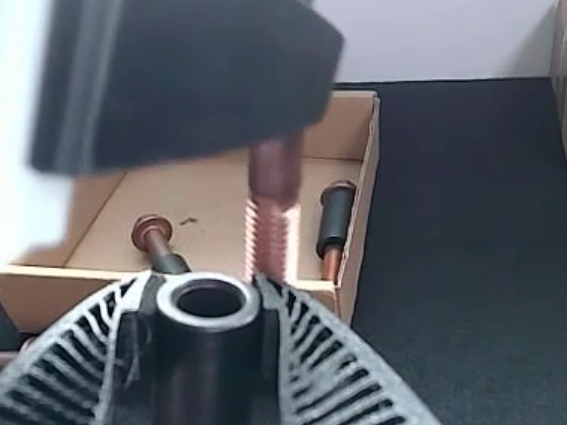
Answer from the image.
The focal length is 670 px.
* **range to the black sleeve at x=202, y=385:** 118 mm
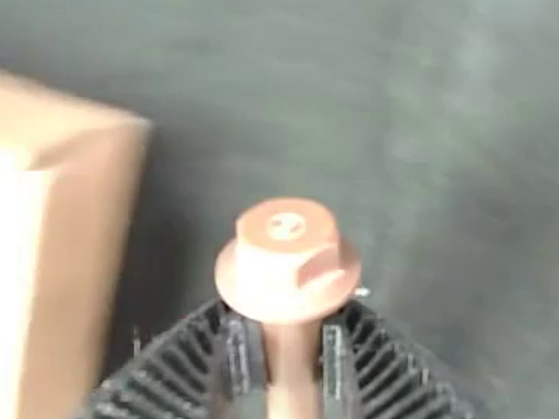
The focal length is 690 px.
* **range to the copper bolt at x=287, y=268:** 110 mm
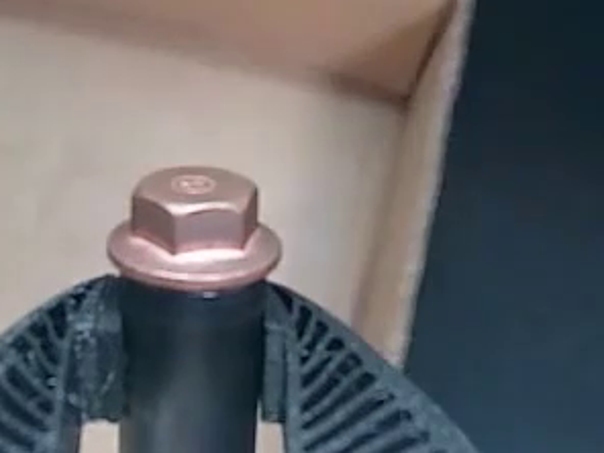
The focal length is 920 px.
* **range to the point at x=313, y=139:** 208 mm
